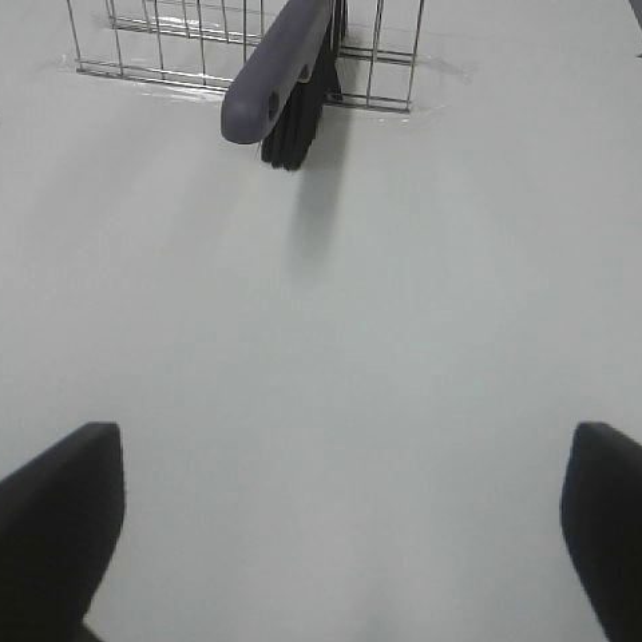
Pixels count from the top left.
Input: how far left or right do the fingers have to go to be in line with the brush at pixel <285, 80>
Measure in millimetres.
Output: Roughly 29 millimetres left.
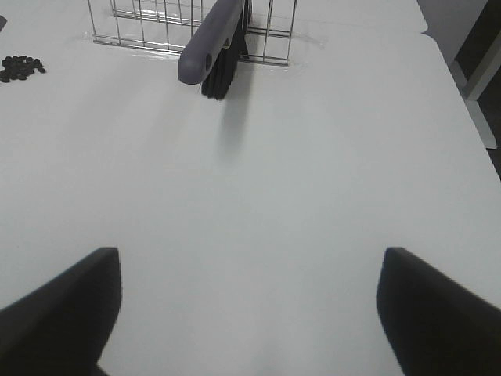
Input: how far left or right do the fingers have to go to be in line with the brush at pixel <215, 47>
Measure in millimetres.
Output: Roughly 29 millimetres left.
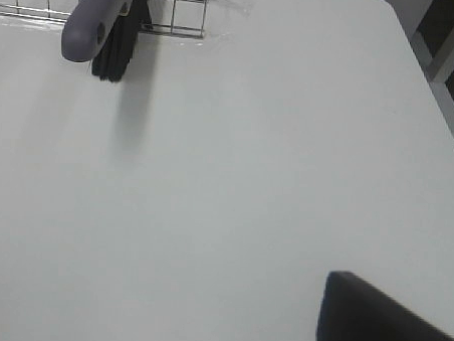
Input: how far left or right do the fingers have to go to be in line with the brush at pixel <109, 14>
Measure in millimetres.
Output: Roughly 29 millimetres left.
